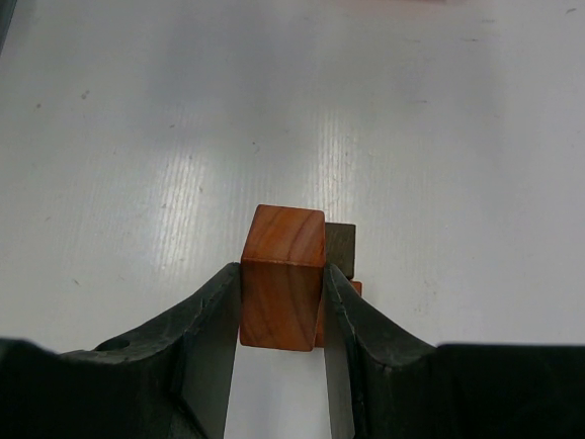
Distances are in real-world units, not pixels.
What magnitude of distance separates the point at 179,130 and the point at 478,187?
26.0 centimetres

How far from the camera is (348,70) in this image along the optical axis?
36.4 cm

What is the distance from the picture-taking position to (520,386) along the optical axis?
31 millimetres

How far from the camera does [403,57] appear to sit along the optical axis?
36.9 cm

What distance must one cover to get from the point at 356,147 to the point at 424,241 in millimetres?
98

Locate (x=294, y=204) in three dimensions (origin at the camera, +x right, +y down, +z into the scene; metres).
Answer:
(0.001, -0.012, 0.329)

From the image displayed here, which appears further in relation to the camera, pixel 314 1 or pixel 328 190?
pixel 314 1

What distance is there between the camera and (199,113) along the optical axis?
0.348 m

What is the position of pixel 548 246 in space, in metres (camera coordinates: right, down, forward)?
(0.212, 0.022, 0.326)

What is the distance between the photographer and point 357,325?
0.290 ft

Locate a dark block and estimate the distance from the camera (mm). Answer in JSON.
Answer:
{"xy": [343, 249], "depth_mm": 220}

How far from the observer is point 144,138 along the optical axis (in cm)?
34.1

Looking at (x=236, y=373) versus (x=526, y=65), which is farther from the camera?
(x=526, y=65)

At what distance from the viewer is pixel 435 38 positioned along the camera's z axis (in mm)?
376

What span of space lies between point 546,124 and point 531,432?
0.402m

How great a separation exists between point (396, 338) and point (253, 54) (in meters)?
0.340

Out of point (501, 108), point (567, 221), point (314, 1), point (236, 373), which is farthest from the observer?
point (314, 1)

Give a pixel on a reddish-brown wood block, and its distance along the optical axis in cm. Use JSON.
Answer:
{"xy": [282, 277], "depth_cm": 14.1}

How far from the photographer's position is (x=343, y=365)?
0.249ft
